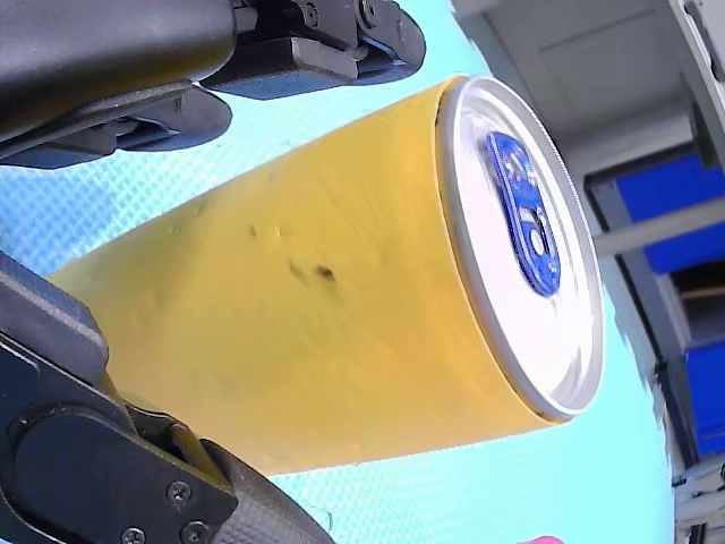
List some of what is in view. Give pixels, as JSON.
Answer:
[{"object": "can", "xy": [305, 330]}]

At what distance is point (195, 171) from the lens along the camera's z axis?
0.295m

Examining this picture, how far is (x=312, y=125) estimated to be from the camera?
14.13 inches

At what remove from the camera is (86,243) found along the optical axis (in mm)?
249

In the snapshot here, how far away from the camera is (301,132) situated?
352 millimetres

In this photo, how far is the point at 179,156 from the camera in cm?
29.0

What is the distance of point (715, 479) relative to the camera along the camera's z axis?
77.54 inches

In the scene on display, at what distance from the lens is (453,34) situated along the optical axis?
49.9 cm
